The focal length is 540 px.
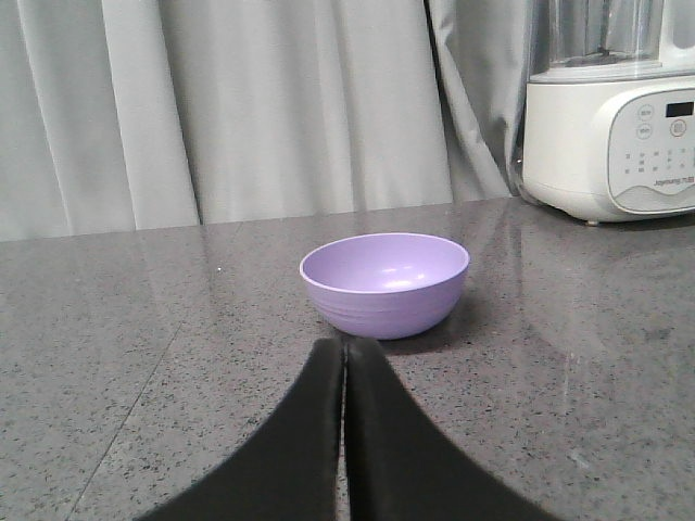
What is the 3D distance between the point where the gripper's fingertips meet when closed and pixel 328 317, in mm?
283

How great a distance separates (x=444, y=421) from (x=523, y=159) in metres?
0.507

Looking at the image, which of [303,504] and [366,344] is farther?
[366,344]

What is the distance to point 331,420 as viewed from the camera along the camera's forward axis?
83mm

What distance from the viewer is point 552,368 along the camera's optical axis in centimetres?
35.8

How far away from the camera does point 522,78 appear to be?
76.2 centimetres

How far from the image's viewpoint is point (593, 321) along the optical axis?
41.6 centimetres

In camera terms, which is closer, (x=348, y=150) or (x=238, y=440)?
(x=238, y=440)

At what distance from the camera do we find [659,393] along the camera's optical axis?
1.063 feet

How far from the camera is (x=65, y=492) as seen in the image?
283 millimetres

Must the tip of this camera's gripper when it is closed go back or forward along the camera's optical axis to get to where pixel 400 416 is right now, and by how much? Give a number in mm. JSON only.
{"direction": "back", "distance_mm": 36}

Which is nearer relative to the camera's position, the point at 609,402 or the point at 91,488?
the point at 91,488

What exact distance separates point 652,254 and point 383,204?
37.4cm

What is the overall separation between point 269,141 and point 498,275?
40.7cm

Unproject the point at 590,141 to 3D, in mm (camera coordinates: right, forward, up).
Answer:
(263, 587, 111)

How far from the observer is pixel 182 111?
76.2cm

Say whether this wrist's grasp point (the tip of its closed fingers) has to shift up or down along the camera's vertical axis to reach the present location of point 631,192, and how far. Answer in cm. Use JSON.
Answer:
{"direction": "up", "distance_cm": 8.5}

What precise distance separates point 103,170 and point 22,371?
430mm

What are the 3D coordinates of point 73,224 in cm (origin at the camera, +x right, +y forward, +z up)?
(-40.4, 79.3, 2.8)

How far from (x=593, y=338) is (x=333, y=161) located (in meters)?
0.483

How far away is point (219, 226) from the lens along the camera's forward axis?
30.69 inches

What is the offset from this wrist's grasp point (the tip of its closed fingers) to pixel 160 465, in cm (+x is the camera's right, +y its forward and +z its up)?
(-10.4, 17.7, -9.3)

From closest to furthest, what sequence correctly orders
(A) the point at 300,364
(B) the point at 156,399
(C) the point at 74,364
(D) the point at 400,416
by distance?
1. (D) the point at 400,416
2. (B) the point at 156,399
3. (A) the point at 300,364
4. (C) the point at 74,364

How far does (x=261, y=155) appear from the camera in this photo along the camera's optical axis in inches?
30.87

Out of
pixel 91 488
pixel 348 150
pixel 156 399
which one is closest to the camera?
pixel 91 488

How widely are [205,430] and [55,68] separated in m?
0.612

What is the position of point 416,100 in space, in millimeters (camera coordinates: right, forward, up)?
(96, 757, 202)
